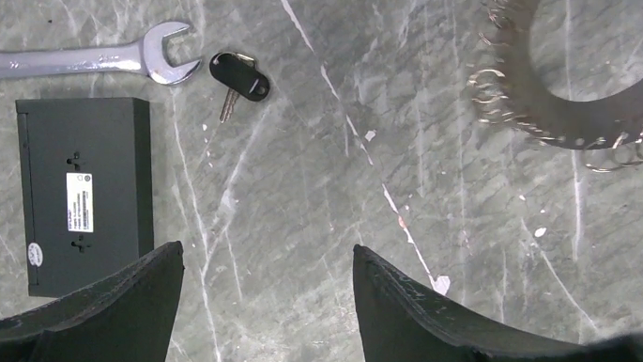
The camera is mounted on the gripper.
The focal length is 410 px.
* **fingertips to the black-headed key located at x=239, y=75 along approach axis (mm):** 184
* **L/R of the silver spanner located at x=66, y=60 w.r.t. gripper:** left
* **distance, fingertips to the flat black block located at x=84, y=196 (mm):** 223
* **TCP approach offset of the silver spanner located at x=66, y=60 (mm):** 211
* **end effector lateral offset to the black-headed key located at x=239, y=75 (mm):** left: 28
